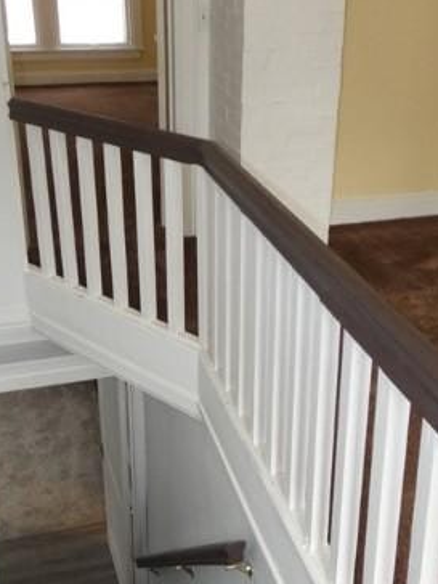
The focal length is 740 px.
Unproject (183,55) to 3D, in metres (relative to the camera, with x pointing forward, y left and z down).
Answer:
(3.44, 0.16, -1.10)

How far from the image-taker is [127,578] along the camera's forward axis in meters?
5.76

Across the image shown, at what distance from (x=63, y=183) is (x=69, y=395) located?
4.06 m

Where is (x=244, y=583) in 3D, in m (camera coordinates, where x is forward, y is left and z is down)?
(2.59, -0.09, 1.00)

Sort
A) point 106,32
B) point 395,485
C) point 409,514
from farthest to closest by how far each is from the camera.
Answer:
point 106,32, point 409,514, point 395,485

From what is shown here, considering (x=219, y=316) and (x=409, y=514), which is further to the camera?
(x=219, y=316)

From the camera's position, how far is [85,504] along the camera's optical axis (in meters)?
6.88

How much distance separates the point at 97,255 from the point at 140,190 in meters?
0.52

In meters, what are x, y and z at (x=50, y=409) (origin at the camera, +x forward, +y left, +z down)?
(6.55, 1.46, 1.02)

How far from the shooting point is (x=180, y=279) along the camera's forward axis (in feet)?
8.54

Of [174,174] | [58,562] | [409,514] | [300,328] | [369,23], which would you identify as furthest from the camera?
[58,562]

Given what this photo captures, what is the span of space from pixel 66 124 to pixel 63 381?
169cm

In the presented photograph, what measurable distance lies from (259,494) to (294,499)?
30 centimetres

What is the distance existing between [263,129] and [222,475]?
1408mm

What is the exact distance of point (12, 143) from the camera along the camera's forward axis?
10.2ft

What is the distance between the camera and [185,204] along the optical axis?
3732 millimetres

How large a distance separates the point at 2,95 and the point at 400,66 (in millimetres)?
2059

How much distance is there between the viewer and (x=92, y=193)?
9.23 feet

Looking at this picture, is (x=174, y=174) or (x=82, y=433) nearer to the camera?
(x=174, y=174)

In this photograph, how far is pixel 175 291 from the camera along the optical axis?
2.65 metres

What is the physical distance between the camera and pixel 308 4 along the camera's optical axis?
2962mm

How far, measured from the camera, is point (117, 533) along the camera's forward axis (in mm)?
6047

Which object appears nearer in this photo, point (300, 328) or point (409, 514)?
point (300, 328)
